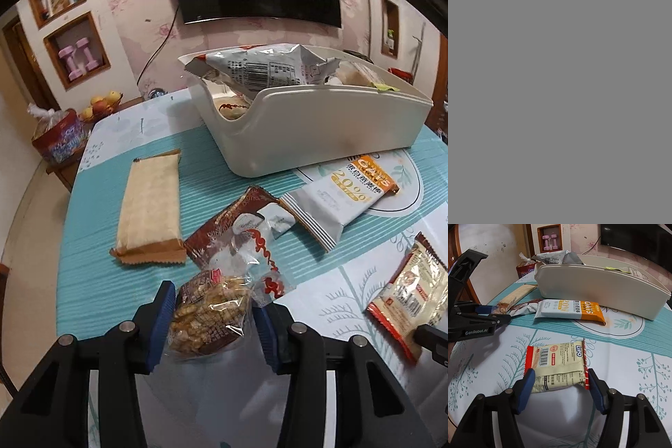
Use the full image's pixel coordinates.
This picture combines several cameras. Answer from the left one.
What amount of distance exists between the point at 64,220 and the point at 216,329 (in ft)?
5.026

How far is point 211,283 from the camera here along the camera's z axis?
11.7 centimetres

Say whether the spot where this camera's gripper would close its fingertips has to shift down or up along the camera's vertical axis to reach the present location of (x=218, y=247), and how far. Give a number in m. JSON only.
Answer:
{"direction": "up", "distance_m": 0.024}

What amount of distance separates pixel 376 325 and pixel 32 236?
1.901m

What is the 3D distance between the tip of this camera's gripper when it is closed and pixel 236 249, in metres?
0.033

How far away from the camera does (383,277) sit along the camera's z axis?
0.125 m

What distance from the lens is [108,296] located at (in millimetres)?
143

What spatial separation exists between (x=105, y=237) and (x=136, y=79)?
1.217 meters

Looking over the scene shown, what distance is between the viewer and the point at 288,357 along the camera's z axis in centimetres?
6.6

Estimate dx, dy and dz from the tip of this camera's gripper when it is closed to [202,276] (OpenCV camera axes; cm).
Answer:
(-0.3, -1.0, -0.7)

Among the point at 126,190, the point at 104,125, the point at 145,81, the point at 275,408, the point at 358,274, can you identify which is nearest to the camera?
the point at 275,408

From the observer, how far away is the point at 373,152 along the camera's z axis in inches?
7.95

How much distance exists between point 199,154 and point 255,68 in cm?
12.5

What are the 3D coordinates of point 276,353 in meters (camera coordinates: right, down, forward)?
(0.021, 0.049, 0.069)

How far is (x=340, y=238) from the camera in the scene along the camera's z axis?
148 millimetres

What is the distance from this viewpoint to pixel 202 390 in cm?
10.0

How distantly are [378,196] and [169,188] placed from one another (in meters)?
0.186

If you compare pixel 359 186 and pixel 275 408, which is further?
pixel 359 186

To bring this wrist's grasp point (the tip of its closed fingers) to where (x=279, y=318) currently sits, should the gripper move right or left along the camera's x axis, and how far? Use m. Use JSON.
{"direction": "right", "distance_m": 0.035}

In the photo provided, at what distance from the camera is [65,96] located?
75.4cm

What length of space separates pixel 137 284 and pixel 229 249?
7.5cm

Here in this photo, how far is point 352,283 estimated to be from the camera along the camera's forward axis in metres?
0.128

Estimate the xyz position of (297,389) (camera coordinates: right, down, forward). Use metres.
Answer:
(0.024, 0.051, 0.048)

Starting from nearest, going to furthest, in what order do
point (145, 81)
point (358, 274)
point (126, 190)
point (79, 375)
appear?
point (79, 375) < point (358, 274) < point (126, 190) < point (145, 81)

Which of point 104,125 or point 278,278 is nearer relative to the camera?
point 278,278

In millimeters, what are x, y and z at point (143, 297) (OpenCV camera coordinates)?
(-59, 54, 140)

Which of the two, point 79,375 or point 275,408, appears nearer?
point 79,375
